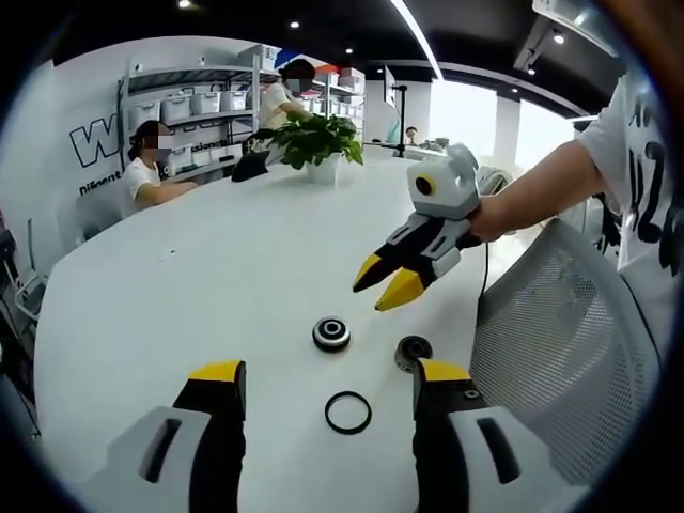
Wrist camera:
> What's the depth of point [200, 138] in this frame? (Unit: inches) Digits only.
79.7
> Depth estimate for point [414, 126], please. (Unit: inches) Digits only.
159.4
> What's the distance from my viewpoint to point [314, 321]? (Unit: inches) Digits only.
11.2
